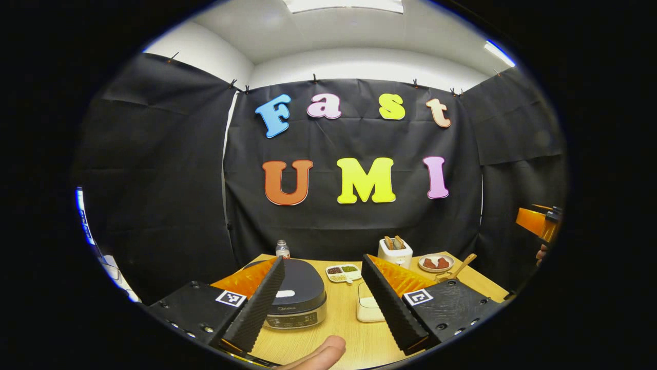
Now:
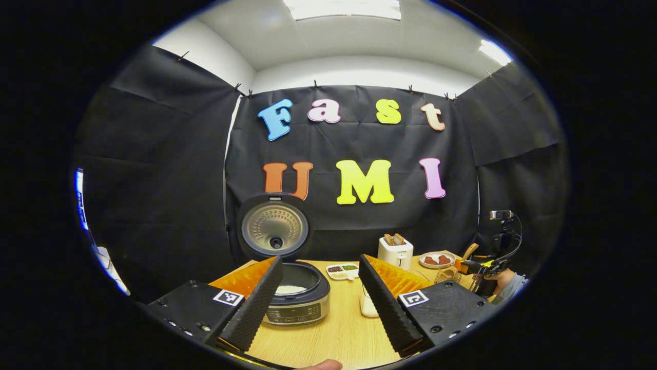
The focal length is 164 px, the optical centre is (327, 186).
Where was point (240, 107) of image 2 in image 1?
[237, 103]
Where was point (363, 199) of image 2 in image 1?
[364, 198]
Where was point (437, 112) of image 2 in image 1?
[443, 108]
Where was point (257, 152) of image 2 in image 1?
[256, 150]
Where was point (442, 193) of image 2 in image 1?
[445, 193]
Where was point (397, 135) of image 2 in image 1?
[400, 132]
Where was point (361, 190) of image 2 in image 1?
[362, 189]
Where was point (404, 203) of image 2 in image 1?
[406, 202]
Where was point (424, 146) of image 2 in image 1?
[428, 144]
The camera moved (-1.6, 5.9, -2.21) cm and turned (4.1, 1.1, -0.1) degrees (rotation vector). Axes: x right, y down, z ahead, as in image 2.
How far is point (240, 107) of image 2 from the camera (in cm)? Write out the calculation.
In image 1: (237, 103)
Lens distortion: too large to triangulate
Estimated depth ≈ 99.4 cm
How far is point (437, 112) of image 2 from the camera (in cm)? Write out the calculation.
In image 1: (443, 108)
Lens distortion: too large to triangulate
Estimated depth ≈ 93.8 cm
